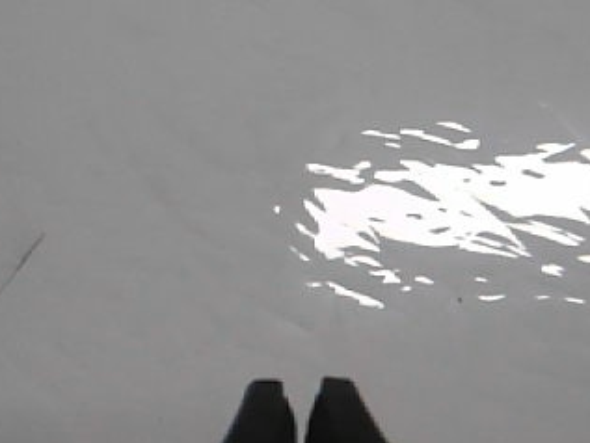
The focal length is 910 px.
1. Point (75, 440) — depth? (Unit: mm) Tell me briefly.
I'd estimate 179mm.
2. Point (581, 75) — depth? (Unit: mm) Tell me briefly.
I'd estimate 214mm.
3. Point (209, 2) — depth? (Unit: mm) Tell me briefly.
I'd estimate 223mm.
4. Point (538, 67) — depth? (Unit: mm) Tell me briefly.
I'd estimate 215mm.
